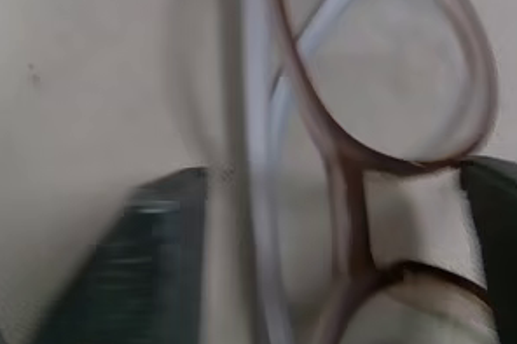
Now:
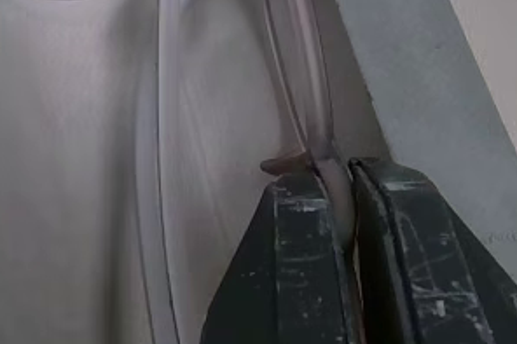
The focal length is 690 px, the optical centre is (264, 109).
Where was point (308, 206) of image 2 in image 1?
on the gripper
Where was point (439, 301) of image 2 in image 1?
on the gripper
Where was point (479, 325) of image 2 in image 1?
on the gripper
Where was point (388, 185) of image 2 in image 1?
on the gripper
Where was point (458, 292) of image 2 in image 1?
on the gripper
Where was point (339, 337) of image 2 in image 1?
on the gripper
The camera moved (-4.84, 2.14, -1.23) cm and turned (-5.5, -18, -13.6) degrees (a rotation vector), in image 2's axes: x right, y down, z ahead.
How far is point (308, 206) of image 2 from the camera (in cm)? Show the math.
In image 1: it moves with the camera, so can't triangulate
Depth ≈ 8.4 cm
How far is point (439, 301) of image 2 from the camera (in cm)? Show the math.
In image 1: it moves with the camera, so can't triangulate
Depth ≈ 6.8 cm
